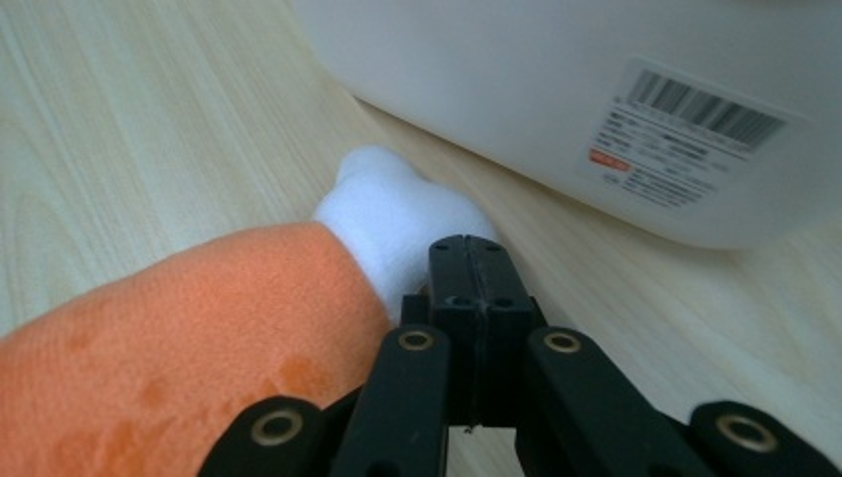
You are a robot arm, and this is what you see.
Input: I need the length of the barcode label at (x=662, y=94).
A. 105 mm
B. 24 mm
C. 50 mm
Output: B. 24 mm
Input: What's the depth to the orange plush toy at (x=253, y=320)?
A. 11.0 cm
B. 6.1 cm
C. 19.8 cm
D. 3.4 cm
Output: A. 11.0 cm
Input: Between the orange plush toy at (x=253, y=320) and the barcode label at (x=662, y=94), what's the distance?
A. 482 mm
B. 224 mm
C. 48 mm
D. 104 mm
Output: D. 104 mm
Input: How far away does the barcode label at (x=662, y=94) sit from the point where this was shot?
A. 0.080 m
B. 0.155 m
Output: A. 0.080 m
